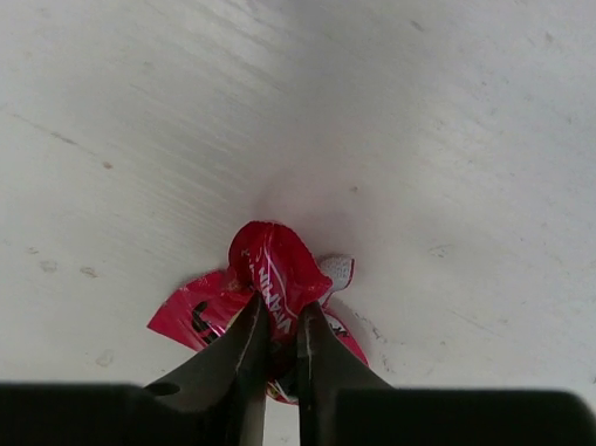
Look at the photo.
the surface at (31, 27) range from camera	4.5 inches
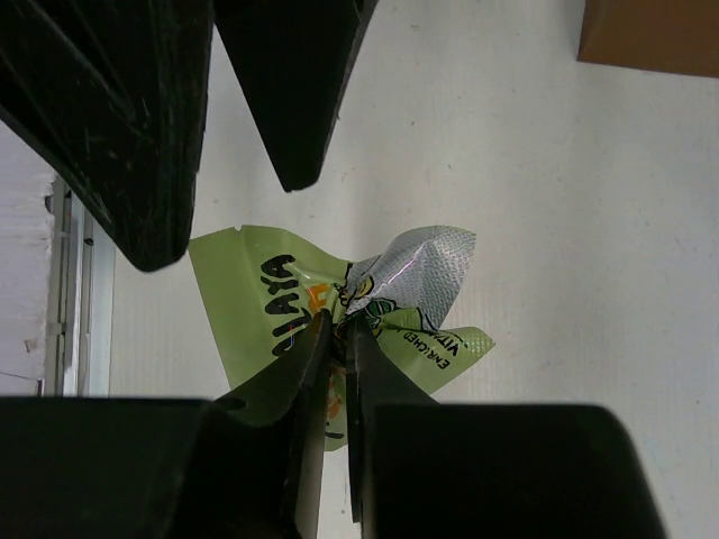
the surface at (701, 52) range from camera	10.0 inches
